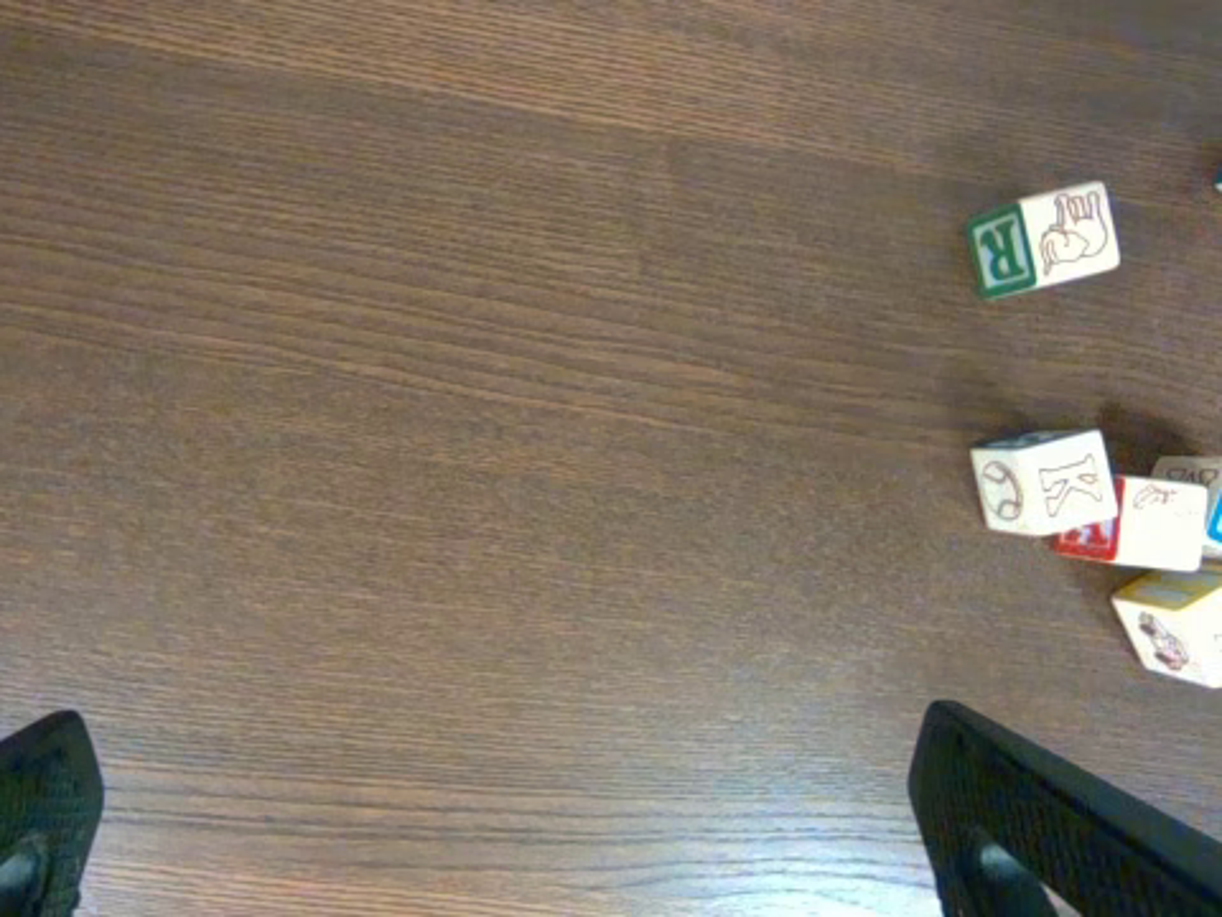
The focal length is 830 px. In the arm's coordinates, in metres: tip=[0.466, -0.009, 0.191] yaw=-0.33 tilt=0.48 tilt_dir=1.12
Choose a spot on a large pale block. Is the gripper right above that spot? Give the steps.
Large pale block: at (1197, 622)
Where the gripper would land: (472, 569)
Error right in the picture ~ 0.247 m
Error up in the picture ~ -0.016 m
Picture right, in the arm's axes = (cos(yaw), sin(yaw)) = (cos(-0.33), sin(-0.33)) = (0.946, -0.324)
Picture up, in the arm's axes = (-sin(yaw), cos(yaw)) = (0.324, 0.946)
Move = error right * picture right + error up * picture up = 0.247 * (0.946, -0.324) + (-0.016) * (0.324, 0.946) = (0.228, -0.095) m
Target = tip + move = (0.466, -0.009) + (0.228, -0.095) = (0.694, -0.104) m
Length of the move = sqrt(0.228**2 + (-0.095)**2) = 0.247 m
Lined up (within 0.02 m)? 0.247 >= 0.02, so no
